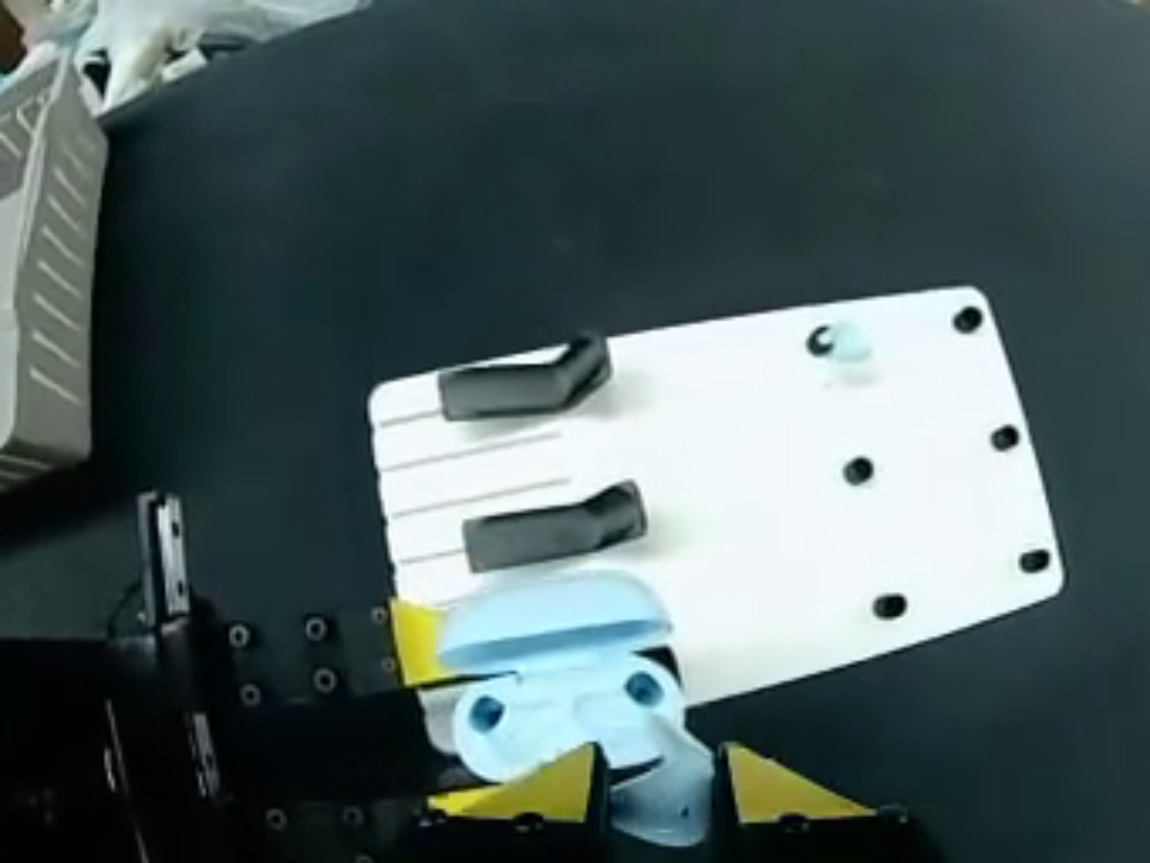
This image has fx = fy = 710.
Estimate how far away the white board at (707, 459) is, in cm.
30.5
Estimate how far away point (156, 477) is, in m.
0.281
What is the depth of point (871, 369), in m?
0.314
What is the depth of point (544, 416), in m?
0.295
